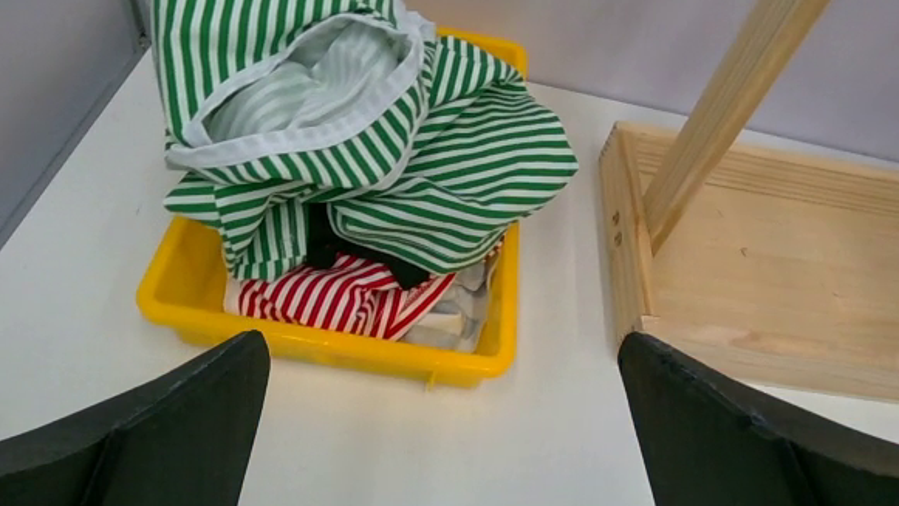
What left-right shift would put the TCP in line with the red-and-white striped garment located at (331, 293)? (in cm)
left: 8.0 cm

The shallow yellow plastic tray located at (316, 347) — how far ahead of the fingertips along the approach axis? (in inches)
5.3 in

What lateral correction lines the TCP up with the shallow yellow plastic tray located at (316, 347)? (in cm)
left: 9.0 cm

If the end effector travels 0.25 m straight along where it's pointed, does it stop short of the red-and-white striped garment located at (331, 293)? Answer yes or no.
no

